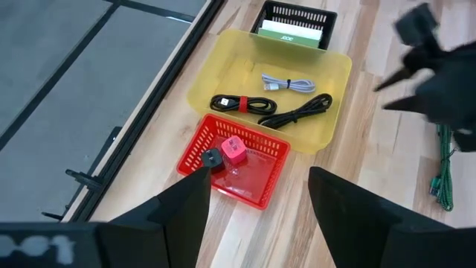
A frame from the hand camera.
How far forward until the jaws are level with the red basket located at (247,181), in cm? 26.9
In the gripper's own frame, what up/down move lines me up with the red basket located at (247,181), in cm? down by 15.9
